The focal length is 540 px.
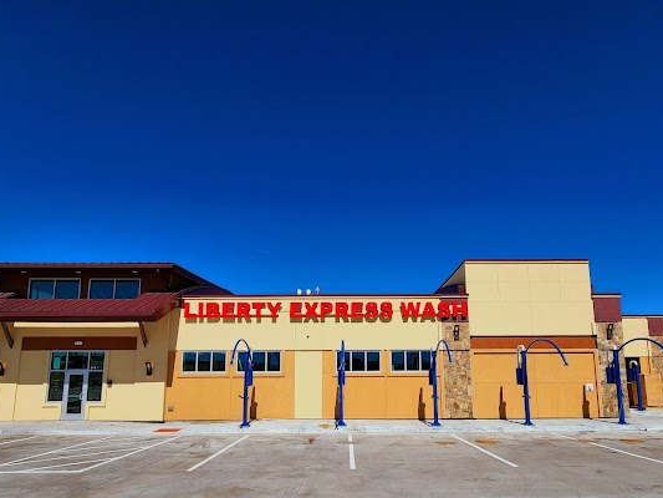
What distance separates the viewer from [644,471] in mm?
12260

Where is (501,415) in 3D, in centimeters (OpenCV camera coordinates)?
(776, 756, 2408)

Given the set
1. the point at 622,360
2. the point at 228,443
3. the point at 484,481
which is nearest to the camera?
the point at 484,481

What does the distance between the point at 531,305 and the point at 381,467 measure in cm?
1455

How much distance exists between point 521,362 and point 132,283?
1847cm

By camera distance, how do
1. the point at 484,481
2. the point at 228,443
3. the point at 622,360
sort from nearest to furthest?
the point at 484,481 < the point at 228,443 < the point at 622,360

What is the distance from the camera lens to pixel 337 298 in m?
25.4

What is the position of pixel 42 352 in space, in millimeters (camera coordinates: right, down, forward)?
(-13284, 4803, 25333)

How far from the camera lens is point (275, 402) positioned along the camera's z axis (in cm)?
2463

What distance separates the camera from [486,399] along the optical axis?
2425 centimetres

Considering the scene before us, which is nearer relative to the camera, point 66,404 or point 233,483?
point 233,483

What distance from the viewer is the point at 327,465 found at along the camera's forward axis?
1356 cm

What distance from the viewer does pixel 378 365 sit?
81.0 ft

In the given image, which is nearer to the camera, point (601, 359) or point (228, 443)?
point (228, 443)

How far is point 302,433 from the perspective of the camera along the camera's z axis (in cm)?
1984

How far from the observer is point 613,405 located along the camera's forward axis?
24063mm

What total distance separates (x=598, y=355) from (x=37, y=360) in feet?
85.0

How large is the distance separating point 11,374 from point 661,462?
25.7m

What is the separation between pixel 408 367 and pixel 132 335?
12.8m

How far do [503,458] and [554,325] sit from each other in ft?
40.1

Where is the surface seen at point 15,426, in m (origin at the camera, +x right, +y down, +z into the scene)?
(-12.82, 7.22, 22.37)

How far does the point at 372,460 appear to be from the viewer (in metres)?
14.2

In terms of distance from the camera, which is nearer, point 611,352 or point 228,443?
point 228,443
